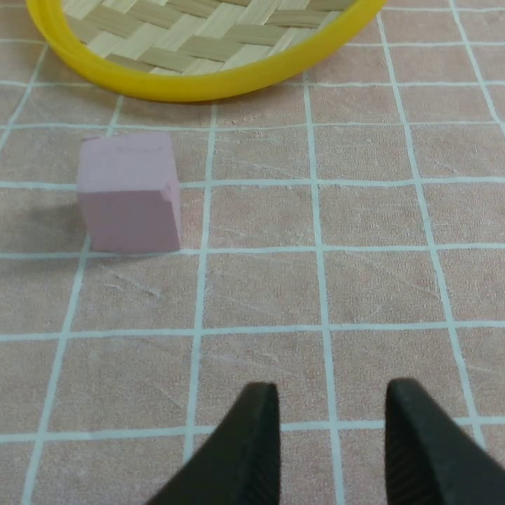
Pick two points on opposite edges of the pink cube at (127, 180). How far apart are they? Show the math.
Physical size ≈ 4.8 cm
Endpoints: (125, 135), (131, 253)
Size in pixels = √((131 - 125)² + (253 - 135)²) = 118 px
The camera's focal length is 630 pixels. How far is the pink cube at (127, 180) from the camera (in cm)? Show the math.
Distance from the camera = focal length × physical size / size in pixels = 630 × 4.8 / 118 = 25.6 cm
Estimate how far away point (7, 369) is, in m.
0.225
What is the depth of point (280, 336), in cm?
23.7
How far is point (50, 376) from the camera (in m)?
0.224
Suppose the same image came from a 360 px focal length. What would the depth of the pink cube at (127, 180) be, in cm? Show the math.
Distance from the camera = focal length × physical size / size in pixels = 360 × 4.8 / 118 = 14.6 cm
